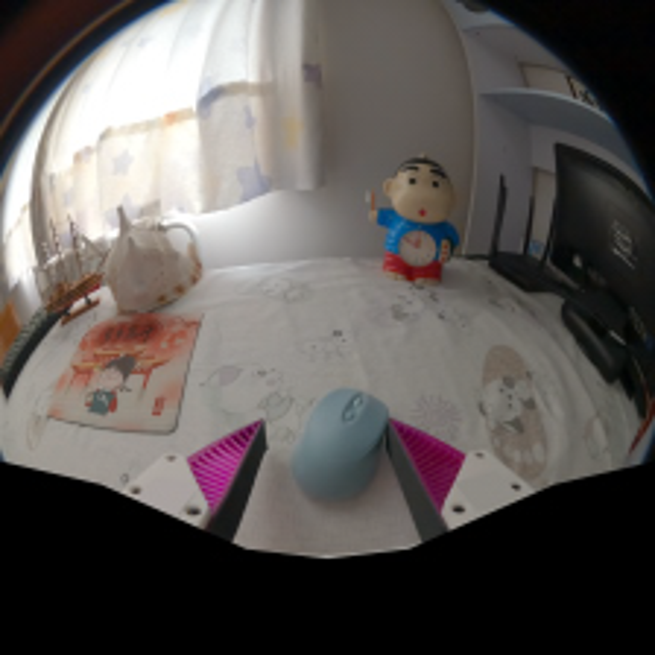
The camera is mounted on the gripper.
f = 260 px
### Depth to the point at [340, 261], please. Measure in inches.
Roughly 19.3 in.

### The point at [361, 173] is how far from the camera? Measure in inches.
About 23.0 in from the camera.

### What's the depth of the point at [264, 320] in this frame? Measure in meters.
Looks like 0.337 m.

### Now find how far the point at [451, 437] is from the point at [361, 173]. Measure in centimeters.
It's about 63.5 cm.

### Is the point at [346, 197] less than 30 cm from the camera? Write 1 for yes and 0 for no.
0

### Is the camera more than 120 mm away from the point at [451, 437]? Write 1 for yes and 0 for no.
1

